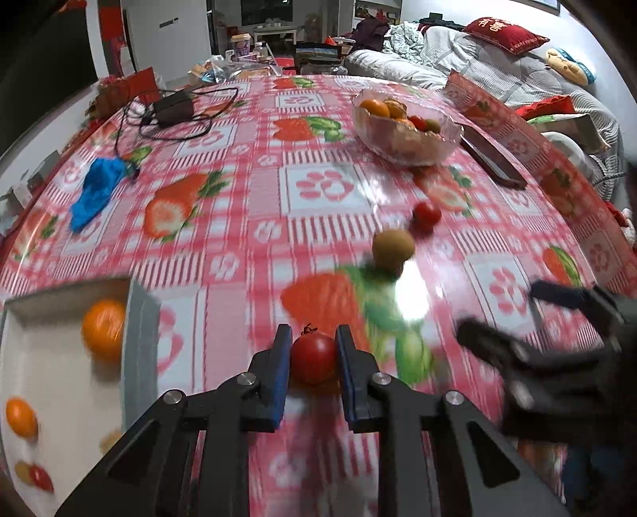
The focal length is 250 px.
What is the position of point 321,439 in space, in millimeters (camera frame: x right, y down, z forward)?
(4, 81, 98)

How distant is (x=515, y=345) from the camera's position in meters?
0.08

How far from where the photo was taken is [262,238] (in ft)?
0.53

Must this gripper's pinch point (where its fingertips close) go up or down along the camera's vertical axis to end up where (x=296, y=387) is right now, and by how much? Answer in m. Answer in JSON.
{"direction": "down", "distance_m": 0.023}

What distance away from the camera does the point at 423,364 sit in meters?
0.12

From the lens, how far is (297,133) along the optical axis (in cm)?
24.8

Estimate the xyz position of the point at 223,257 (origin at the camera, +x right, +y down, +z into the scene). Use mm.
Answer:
(-58, -10, 153)

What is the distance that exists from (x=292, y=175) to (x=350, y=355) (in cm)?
16.3

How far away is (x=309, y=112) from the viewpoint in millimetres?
287

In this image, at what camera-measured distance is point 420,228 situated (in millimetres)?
172

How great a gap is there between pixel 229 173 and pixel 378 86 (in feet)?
1.38

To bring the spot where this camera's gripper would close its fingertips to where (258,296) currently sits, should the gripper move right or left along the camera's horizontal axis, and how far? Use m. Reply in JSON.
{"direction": "left", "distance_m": 0.031}

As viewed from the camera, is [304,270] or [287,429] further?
[304,270]

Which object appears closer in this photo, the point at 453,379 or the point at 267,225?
the point at 453,379

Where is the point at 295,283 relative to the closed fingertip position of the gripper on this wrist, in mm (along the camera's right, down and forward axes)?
(-10, -28, 14)

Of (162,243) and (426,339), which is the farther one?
(162,243)

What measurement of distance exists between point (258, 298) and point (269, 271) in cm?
1.9

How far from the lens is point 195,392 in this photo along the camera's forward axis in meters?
0.11

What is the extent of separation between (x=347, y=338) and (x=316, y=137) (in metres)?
0.23

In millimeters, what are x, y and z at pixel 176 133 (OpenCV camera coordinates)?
(-195, -198, 270)

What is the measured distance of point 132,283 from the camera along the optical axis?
102 mm

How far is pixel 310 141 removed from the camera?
236 mm

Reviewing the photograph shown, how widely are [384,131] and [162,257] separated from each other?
0.21 metres

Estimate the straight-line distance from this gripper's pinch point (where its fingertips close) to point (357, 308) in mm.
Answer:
30

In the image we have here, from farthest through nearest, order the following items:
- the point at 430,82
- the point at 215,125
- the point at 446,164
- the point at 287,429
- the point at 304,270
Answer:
the point at 430,82 → the point at 215,125 → the point at 446,164 → the point at 304,270 → the point at 287,429

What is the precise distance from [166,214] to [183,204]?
1.8cm

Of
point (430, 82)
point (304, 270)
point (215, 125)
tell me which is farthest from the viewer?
point (430, 82)
